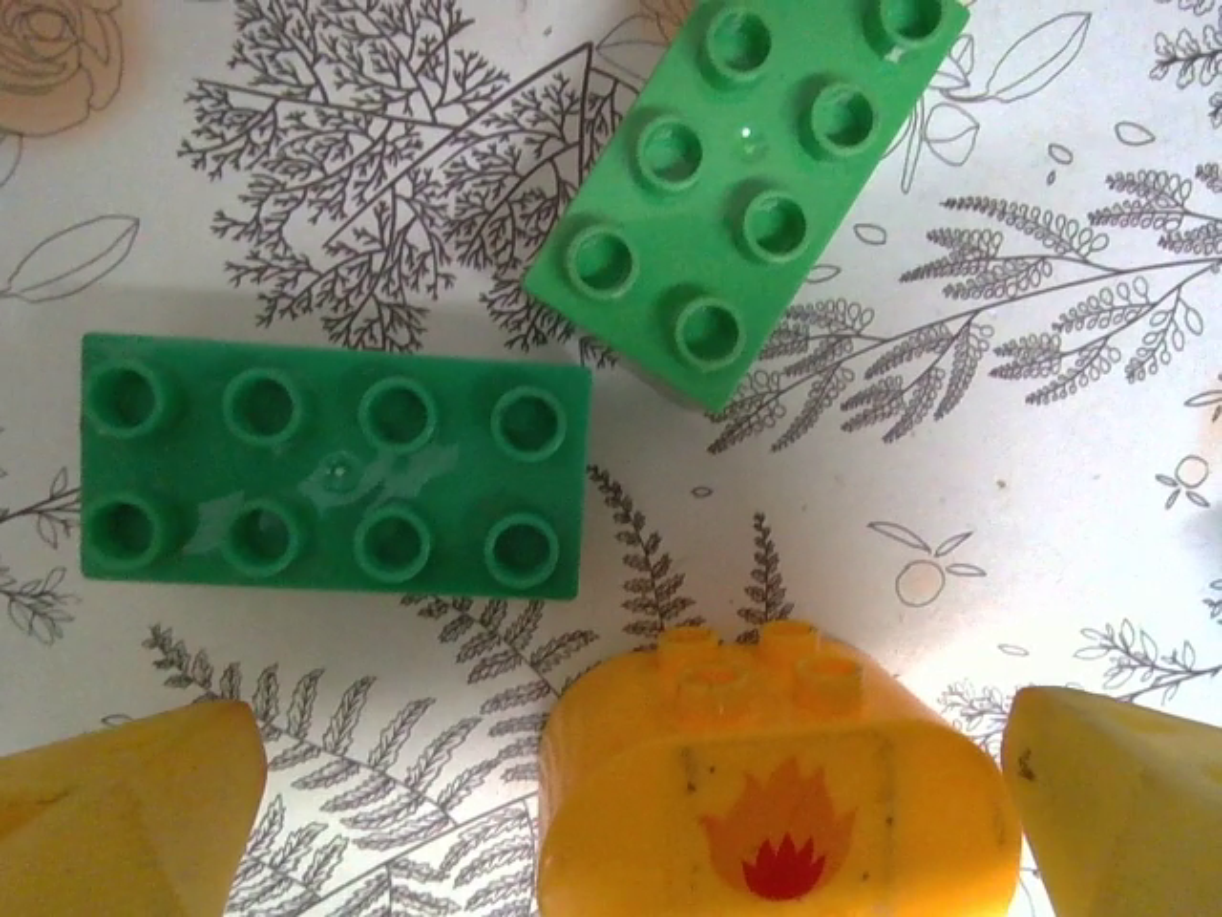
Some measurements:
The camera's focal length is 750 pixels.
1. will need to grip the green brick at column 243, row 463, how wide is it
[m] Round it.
0.03 m.
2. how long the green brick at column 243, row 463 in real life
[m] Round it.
0.06 m.
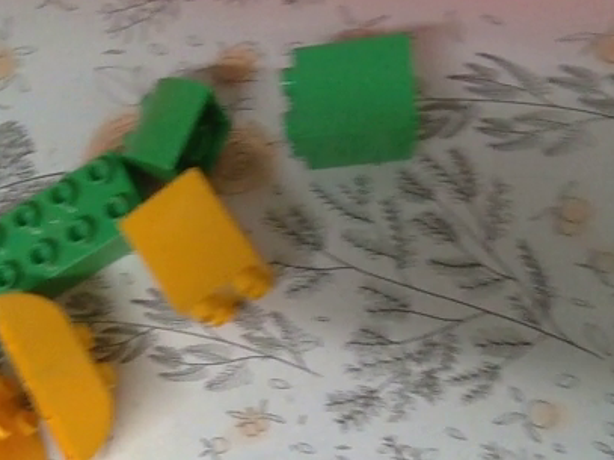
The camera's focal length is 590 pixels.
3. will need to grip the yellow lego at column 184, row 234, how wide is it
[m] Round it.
0.03 m.
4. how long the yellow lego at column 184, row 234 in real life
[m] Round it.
0.05 m.
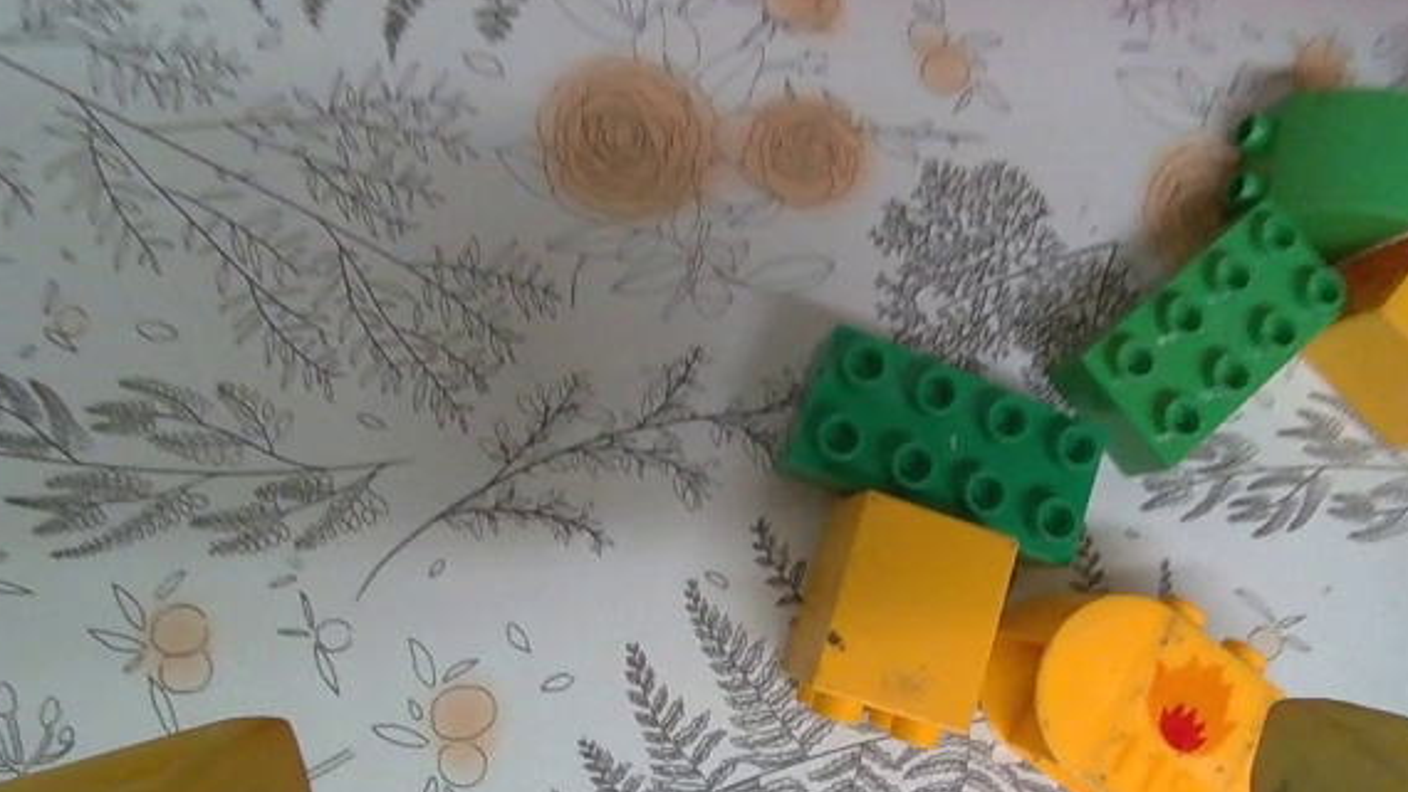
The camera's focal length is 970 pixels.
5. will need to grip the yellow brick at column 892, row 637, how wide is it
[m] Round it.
0.04 m.
